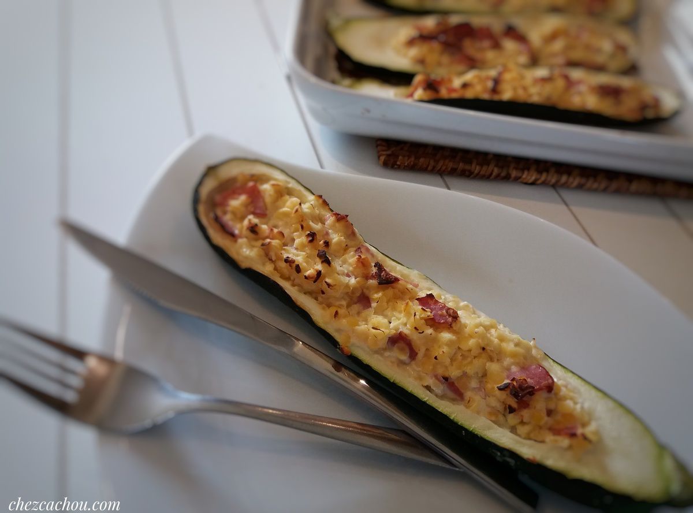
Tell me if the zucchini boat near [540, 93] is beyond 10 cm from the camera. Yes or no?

Yes

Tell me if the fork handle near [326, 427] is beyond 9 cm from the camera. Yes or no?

Yes

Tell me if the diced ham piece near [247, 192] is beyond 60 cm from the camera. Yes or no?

No

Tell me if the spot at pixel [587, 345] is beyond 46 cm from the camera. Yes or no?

No

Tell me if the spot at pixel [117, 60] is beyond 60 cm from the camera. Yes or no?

No

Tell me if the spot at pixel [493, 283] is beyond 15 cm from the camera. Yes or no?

Yes

